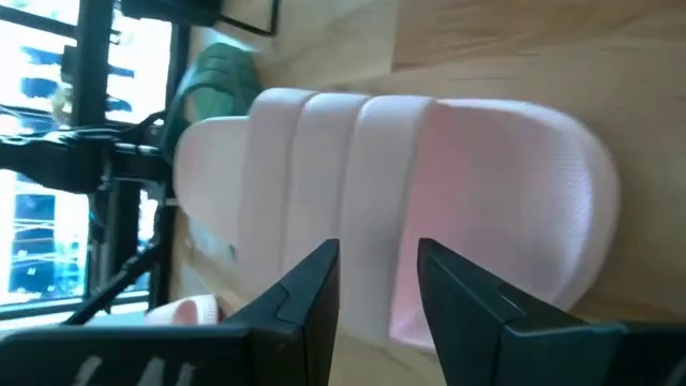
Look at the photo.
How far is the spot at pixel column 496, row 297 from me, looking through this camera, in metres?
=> Somewhere near 0.068 m.
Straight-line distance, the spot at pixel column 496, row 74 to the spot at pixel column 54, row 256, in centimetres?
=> Estimated: 375.4 cm.
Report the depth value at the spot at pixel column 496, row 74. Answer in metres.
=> Maybe 0.139 m.
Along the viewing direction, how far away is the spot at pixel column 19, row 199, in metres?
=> The depth is 2.658 m.
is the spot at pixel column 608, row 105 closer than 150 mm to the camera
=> yes
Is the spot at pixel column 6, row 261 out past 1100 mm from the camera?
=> yes
